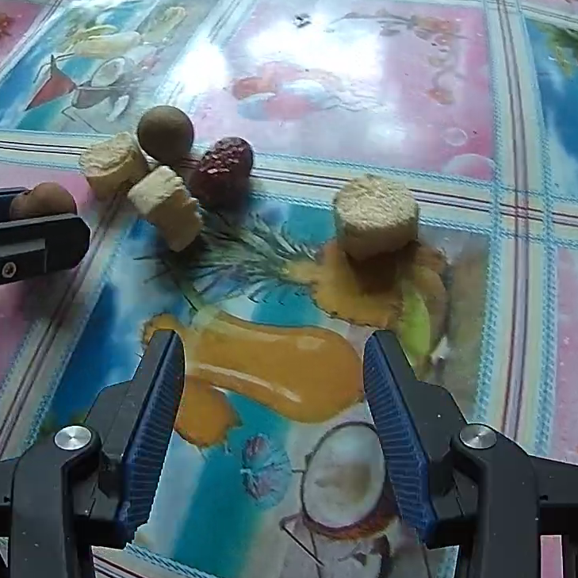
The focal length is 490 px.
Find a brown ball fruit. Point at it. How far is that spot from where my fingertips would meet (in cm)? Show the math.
Where the fingertips would meet: pixel (270, 356), depth ≈ 12.9 cm
Brown ball fruit: pixel (163, 132), depth ≈ 18.1 cm
Ahead = object depth - fingertip depth = 18.1 - 12.9 = 5.2 cm
Right of the fingertips ≈ -4.0 cm
Down from the fingertips ≈ -7.1 cm
Straight-line distance = sqrt(ahead^2 + right^2 + down^2) = sqrt(5.2^2 + (-4.0)^2 + (-7.1)^2) = 9.7 cm
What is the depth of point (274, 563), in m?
0.107
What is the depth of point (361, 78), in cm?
20.8
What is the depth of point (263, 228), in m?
0.170
